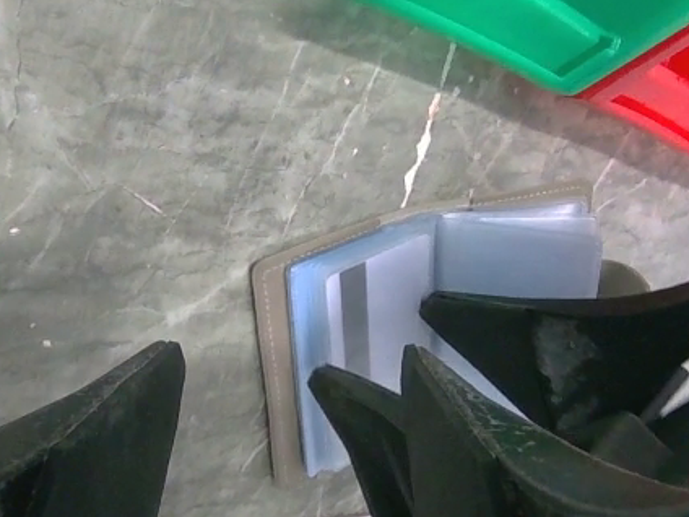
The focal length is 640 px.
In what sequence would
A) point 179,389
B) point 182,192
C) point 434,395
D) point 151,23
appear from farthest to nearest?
point 182,192
point 151,23
point 179,389
point 434,395

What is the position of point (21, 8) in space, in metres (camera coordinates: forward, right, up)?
(0.155, -0.080, 0.062)

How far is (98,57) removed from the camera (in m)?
0.169

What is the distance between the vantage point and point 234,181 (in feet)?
0.676

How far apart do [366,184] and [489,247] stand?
2.37 inches

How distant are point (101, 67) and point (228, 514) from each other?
17.5 centimetres

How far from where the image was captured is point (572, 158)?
0.315 meters

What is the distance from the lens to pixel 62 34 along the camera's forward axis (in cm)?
16.2

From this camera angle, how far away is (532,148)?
29.3cm

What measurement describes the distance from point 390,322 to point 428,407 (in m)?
0.131

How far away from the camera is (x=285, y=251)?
22.7cm

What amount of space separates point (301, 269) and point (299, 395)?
5.6 centimetres

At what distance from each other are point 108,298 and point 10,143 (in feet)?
0.175

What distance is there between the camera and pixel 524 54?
0.219 m

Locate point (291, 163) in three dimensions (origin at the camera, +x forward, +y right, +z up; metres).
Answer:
(0.217, -0.018, 0.032)

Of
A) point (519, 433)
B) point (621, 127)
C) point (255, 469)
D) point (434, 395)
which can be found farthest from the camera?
point (621, 127)

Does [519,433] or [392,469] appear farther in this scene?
[392,469]

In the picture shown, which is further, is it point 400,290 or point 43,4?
point 400,290

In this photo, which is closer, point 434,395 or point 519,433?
point 519,433

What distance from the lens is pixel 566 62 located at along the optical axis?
0.748 feet

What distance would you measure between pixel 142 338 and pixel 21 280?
0.141 feet

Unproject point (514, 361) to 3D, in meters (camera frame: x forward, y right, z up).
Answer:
(0.242, 0.064, -0.039)

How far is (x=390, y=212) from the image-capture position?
252 millimetres
